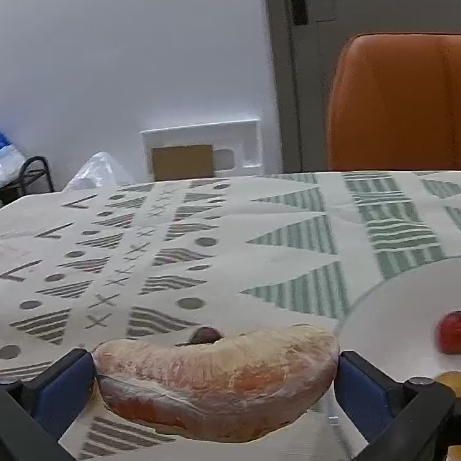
[request] Were both items moved onto the same ray from the camera without changing their distances, which would be the occluder, the peeled segment located at (x=245, y=386) or the red fruit located at (x=456, y=330)?
[reply] the peeled segment
[request] Reading the image from right to left, which do you come to first, the red fruit located at (x=456, y=330) or the peeled segment located at (x=245, y=386)?
[reply] the red fruit
[request] If the red fruit located at (x=456, y=330) were pushed directly away from the centre of the photo, which way would it move in the image, right or left?
[reply] right
[request] Towing the peeled segment located at (x=245, y=386) and the red fruit located at (x=456, y=330) away from the lens together, is the red fruit located at (x=456, y=330) the trailing one?
[reply] no
